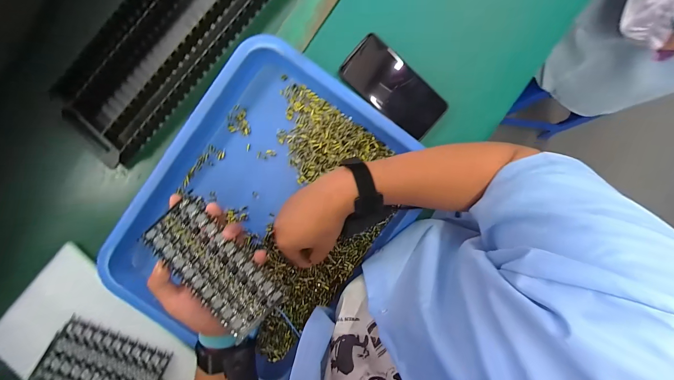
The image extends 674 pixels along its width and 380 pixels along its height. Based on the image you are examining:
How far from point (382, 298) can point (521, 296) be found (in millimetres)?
188

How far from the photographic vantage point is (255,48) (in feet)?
1.33

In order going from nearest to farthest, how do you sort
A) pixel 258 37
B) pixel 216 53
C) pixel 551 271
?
pixel 551 271 → pixel 258 37 → pixel 216 53

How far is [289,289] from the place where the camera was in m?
0.45

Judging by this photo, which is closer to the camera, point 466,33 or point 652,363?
point 652,363

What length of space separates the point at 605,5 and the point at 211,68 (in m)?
0.70

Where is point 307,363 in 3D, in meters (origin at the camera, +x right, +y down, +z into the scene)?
(-0.031, 0.182, 0.310)

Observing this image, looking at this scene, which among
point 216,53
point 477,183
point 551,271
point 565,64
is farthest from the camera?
point 565,64

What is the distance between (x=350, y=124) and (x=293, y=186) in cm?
12.9

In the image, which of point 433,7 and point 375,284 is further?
point 433,7

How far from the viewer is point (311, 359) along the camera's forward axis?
12.27 inches

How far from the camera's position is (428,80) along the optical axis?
0.45 m

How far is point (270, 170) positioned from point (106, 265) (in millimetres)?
263

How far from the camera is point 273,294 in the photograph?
1.105ft

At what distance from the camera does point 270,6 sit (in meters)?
0.45

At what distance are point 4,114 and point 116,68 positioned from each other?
22.3cm

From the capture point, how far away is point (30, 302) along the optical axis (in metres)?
0.48

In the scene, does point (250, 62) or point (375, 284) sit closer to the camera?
point (375, 284)

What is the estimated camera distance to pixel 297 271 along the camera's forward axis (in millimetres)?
451

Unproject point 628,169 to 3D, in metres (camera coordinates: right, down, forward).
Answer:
(1.067, -0.073, 1.076)

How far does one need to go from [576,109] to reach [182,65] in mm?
863

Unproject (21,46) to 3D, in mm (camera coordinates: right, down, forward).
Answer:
(-519, -236, 484)

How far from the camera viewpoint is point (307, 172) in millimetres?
449
